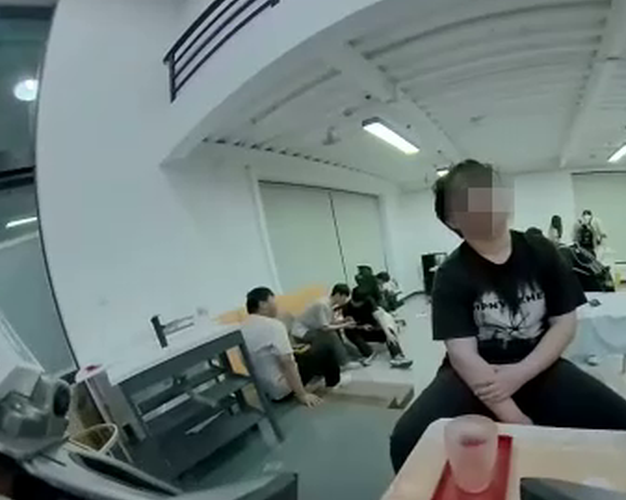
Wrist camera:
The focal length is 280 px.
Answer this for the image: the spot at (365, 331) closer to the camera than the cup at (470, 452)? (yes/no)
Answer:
no
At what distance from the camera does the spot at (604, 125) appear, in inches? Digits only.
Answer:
103.3
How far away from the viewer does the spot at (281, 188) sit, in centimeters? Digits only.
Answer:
391.8
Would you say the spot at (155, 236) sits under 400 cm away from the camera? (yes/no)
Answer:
yes
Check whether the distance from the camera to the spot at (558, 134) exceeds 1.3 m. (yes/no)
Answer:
yes
